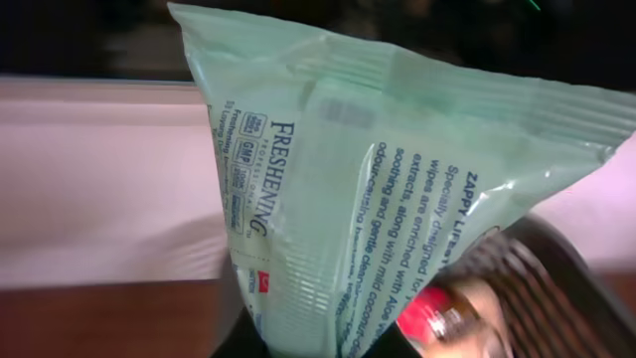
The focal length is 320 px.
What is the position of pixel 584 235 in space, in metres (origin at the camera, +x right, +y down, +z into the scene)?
(0.555, 0.115, 0.664)

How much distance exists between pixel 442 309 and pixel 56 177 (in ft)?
1.779

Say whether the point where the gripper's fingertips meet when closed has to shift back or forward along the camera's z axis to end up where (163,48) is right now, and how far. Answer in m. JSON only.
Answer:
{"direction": "forward", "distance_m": 0.275}

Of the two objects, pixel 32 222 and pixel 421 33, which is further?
pixel 32 222

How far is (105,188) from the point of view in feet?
1.429

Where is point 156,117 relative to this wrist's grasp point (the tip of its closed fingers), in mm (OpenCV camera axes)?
(-187, -106, 278)

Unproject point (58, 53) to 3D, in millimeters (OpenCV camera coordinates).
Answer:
(-297, -145, 365)

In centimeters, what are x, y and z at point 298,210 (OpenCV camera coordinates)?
(-0.4, 0.7, 7.2)

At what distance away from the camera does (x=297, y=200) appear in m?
0.072

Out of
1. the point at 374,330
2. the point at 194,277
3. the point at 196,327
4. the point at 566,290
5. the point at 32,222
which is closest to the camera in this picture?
the point at 374,330

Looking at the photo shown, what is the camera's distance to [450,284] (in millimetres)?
477

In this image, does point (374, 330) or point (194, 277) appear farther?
point (194, 277)

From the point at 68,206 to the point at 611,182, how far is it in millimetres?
863

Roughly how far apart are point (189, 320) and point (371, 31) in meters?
0.551

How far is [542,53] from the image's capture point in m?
0.421

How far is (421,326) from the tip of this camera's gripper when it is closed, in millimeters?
379

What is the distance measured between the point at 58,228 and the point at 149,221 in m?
0.134

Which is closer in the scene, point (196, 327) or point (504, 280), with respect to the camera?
point (504, 280)

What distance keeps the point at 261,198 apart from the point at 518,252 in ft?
1.584

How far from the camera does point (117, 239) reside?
50.9 centimetres

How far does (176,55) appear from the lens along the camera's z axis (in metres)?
0.374

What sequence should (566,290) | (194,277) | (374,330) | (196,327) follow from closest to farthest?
(374,330), (566,290), (196,327), (194,277)

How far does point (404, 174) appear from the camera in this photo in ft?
0.231

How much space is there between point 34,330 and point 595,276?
83.3 cm

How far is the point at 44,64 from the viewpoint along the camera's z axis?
1.207ft

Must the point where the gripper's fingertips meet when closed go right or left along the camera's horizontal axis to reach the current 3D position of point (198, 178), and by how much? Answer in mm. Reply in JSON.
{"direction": "left", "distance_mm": 163}

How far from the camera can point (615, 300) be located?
35.8 cm
